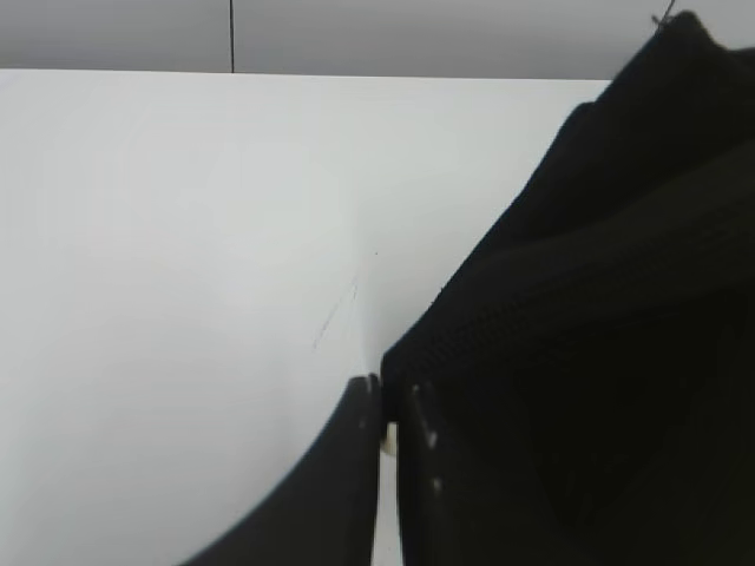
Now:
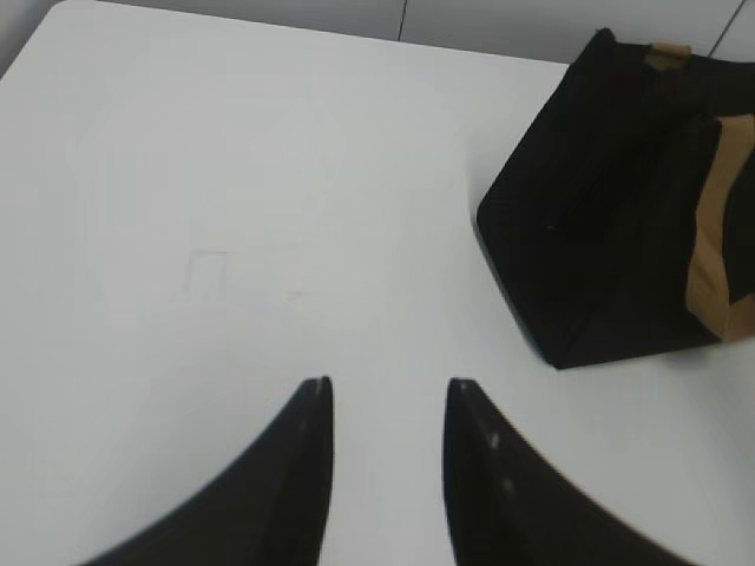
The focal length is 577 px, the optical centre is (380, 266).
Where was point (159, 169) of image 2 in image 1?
out of view
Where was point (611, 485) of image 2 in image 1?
out of view
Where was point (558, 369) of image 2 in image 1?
out of view
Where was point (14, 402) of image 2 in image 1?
out of view
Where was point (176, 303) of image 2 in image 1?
out of view
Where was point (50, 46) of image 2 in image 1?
out of view
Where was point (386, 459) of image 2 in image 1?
out of view
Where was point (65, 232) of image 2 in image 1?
out of view
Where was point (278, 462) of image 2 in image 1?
on the gripper
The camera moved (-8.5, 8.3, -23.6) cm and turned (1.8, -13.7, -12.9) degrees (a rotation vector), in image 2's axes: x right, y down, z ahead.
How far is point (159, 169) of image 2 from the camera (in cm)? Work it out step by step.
Same point in image 1: out of view, so can't triangulate
Depth ≈ 52.0 cm
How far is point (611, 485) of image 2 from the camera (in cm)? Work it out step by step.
Same point in image 1: out of view, so can't triangulate
Depth ≈ 37.4 cm
